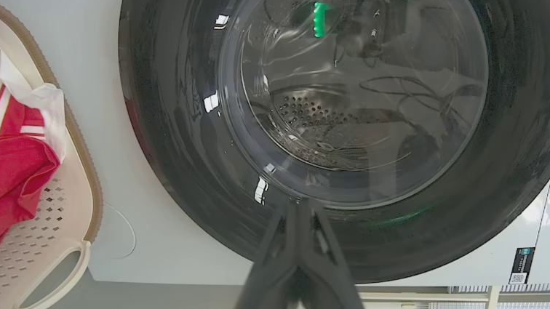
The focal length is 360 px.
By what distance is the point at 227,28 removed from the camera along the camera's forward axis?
37.8 centimetres

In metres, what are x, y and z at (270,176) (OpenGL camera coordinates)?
(-0.004, -0.027, -0.442)

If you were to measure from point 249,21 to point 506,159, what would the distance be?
300 millimetres

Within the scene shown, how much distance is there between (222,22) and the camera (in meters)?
0.370

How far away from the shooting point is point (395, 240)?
0.393 m

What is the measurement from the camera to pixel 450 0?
1.035 feet

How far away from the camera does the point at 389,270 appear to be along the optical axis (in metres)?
0.398

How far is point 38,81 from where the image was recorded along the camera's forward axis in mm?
384

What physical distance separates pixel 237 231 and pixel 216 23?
23.8 centimetres

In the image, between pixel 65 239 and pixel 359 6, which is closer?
pixel 359 6

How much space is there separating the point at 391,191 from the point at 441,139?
0.083 m

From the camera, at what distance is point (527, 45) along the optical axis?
289 millimetres

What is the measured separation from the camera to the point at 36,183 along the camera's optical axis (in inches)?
15.82

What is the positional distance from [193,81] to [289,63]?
105 millimetres

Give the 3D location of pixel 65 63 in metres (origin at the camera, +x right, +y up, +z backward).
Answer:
(-0.244, 0.107, -0.427)

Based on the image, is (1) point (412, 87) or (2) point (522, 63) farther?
(1) point (412, 87)

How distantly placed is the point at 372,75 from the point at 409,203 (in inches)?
5.93

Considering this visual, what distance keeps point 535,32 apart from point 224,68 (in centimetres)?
30.8

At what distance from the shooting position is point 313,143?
42.2 cm

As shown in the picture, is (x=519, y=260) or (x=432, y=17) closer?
(x=432, y=17)

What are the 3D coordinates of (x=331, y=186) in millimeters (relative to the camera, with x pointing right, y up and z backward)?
(69, -39, -426)
